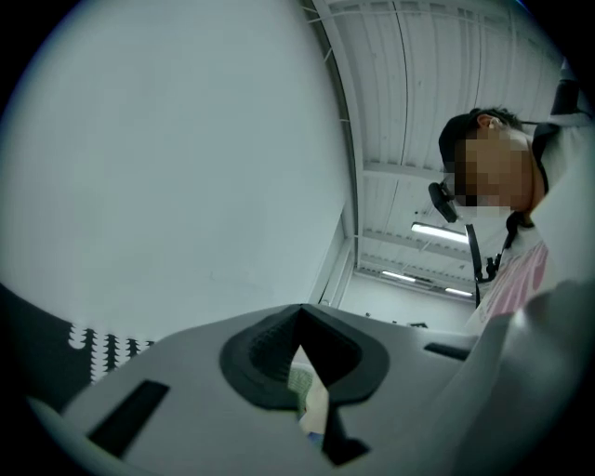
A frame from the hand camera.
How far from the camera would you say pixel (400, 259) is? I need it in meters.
I'd say 3.736 m.
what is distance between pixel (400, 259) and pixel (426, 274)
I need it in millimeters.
Approximately 1354 mm.
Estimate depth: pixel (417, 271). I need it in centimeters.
Estimated at 381.8 cm.
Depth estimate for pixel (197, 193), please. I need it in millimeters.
Close to 350 mm.
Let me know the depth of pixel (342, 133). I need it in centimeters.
About 125.4 cm from the camera.
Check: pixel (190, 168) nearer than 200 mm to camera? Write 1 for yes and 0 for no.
0
